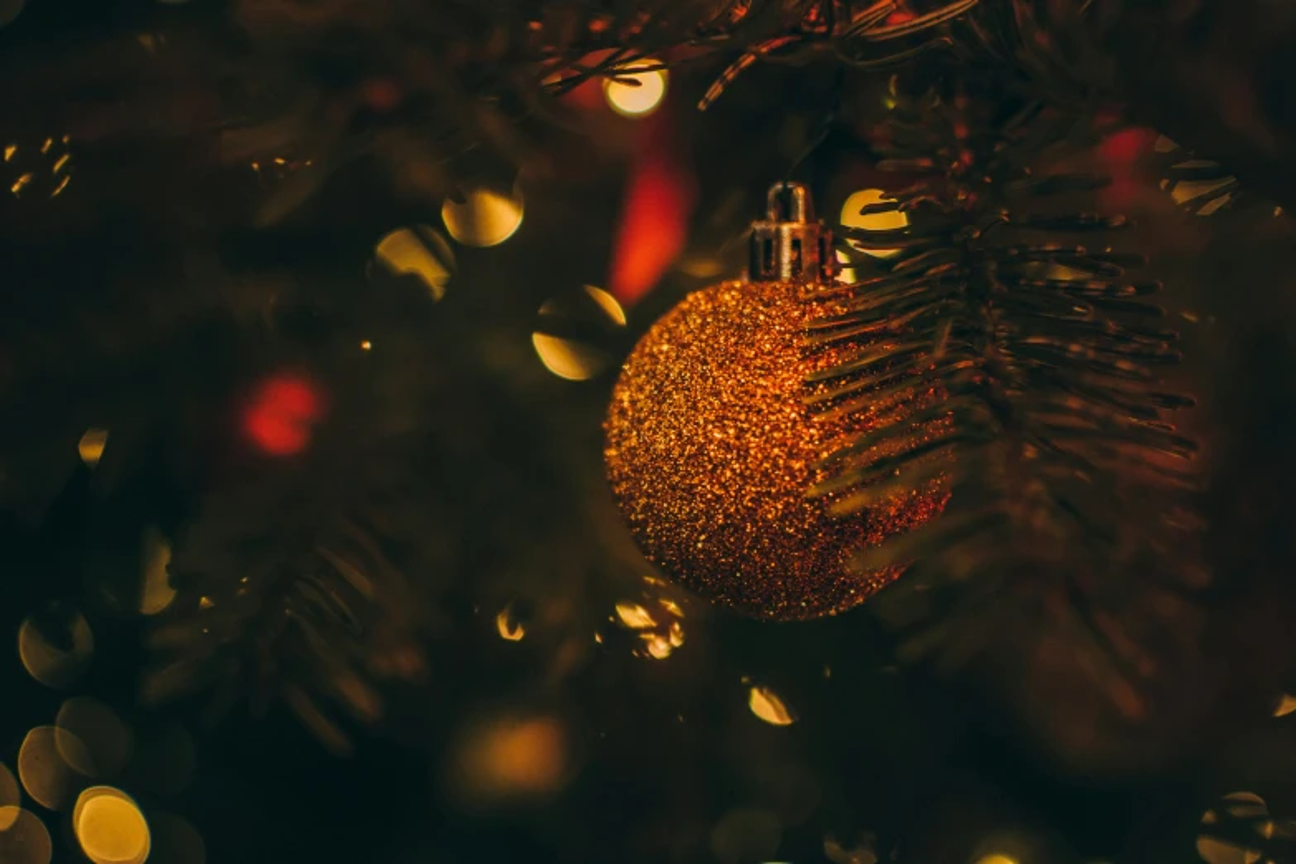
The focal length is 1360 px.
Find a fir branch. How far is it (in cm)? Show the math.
Location: (1007, 394)
Edge pixels: (952, 91), (1106, 667)
Apparent span = √((1106 − 952)² + (667 − 91)²) = 596 px
True span ≈ 8.9 cm
Distance from the camera = focal length × true span / apparent span = 1360 × 8.9 / 596 = 20.3 cm
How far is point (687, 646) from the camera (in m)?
0.35
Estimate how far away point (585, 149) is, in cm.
34.0
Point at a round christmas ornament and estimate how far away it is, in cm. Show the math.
Location: (753, 436)
Edge pixels: (757, 614), (770, 191)
Apparent span = √((770 − 757)² + (614 − 191)²) = 423 px
True span ≈ 7.1 cm
Distance from the camera = focal length × true span / apparent span = 1360 × 7.1 / 423 = 22.8 cm
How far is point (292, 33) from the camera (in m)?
0.22
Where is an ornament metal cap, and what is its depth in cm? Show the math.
Location: (790, 240)
Edge pixels: (783, 184), (796, 280)
Apparent span = √((796 − 783)² + (280 − 184)²) = 97 px
True span ≈ 1.7 cm
Distance from the camera = focal length × true span / apparent span = 1360 × 1.7 / 97 = 23.8 cm
